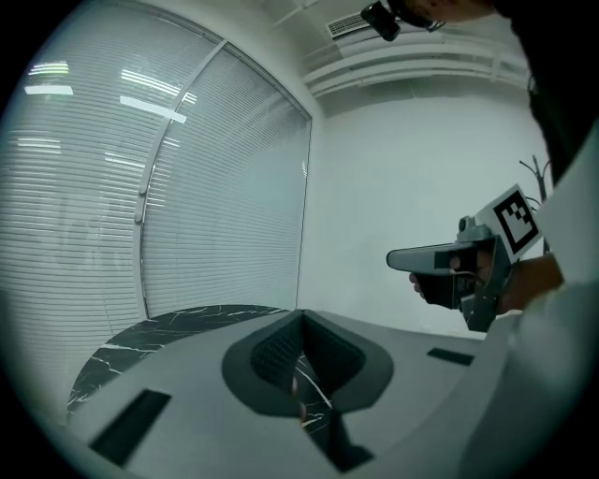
Does the point at (205, 282) sit beyond the 0.33 m mark from the camera? Return JSON. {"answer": true}
Is the camera more than 0.3 m away from the point at (199, 283)? Return JSON. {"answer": true}
From the camera, how far is the point at (318, 188) in meters? Return JSON. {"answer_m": 1.208}
Find out if the point at (214, 309) is farther than 1 m from the camera
Return JSON. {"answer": false}
does the camera sit more than 0.7 m from the point at (332, 192)
Return JSON. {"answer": true}
Please tell me the depth of the point at (283, 272) as seen from the camera. (in meters) Return JSON. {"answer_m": 1.061}
Camera distance of the point at (299, 293) in meters? Return JSON. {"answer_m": 1.220}
